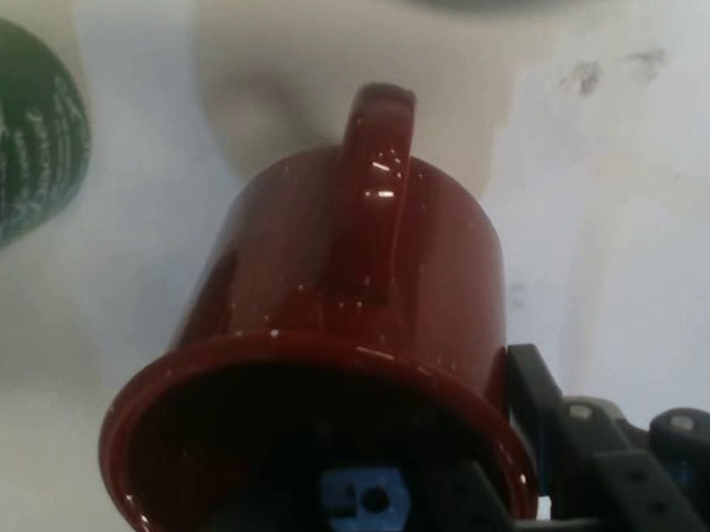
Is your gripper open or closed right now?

Open, around the mug's rim

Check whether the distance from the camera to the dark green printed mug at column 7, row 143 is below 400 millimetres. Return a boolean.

true

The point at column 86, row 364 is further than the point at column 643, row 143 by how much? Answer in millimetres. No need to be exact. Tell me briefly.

That's about 50 millimetres.

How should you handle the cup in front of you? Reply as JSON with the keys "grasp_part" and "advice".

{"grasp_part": "handle or rim", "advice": "Grip firmly but gently, since the glossy surface may be slippery, and avoid knocking it against the nearby green item."}

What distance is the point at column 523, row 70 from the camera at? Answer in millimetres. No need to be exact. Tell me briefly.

263 millimetres.

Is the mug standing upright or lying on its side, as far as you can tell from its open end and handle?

Its open end faces toward the camera and its handle points up in the view, so it appears to be lying on its side.

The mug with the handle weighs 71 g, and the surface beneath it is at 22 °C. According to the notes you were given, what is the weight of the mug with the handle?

71 g

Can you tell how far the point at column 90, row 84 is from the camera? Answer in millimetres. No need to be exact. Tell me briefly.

280 millimetres, roughly.

